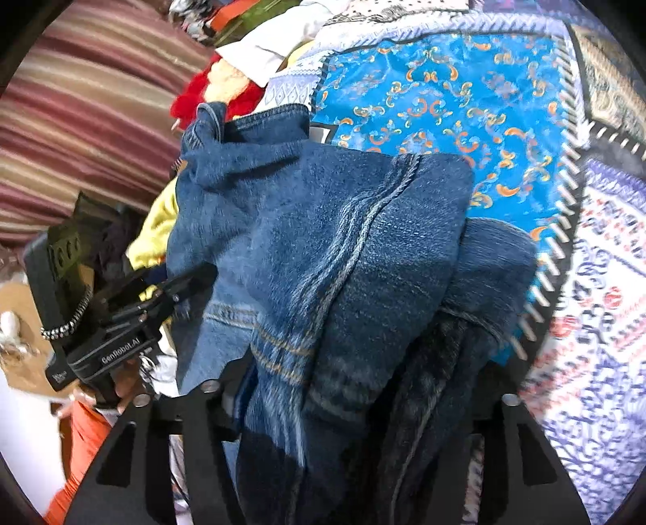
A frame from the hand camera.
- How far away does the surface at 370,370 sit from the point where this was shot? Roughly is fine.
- approximately 0.07m
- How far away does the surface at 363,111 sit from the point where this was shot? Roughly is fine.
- approximately 0.20m
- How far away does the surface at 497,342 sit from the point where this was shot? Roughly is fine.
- approximately 0.07m
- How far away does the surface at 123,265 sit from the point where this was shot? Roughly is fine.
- approximately 0.94m
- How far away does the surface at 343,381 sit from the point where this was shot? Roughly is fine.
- approximately 0.07m
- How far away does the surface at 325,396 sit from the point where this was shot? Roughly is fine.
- approximately 0.07m
